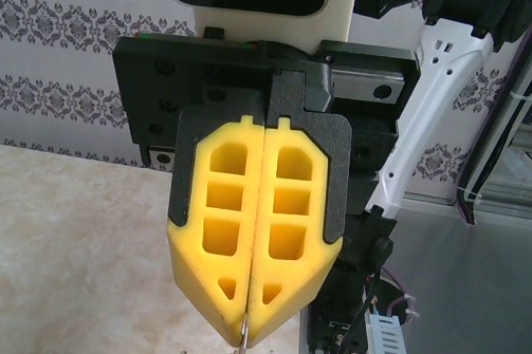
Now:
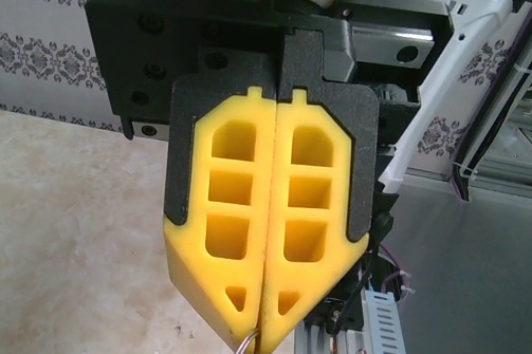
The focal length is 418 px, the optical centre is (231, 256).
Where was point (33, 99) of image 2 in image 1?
[51, 137]
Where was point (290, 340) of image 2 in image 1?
out of view
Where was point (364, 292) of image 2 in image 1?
[368, 315]
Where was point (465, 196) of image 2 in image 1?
[471, 219]
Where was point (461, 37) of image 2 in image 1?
[449, 72]
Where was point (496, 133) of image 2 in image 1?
[498, 158]
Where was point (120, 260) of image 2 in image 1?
[129, 287]
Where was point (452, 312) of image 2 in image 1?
[458, 335]
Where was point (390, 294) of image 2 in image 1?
[395, 317]
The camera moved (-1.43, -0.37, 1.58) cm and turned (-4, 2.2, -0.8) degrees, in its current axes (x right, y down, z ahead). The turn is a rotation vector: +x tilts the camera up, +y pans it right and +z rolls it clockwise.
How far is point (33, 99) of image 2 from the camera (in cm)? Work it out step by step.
Same point in image 1: (51, 137)
Lens distortion: small
With the camera's turn undone = (51, 137) rotated by (4, -2.2, 0.8) degrees = (29, 100)
Shift in x = 29 - 33 = -4 px, too small to triangulate
Estimated depth ≈ 79.1 cm
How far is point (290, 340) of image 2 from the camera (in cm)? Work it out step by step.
Same point in image 1: out of view, so can't triangulate
Estimated depth ≈ 46.6 cm
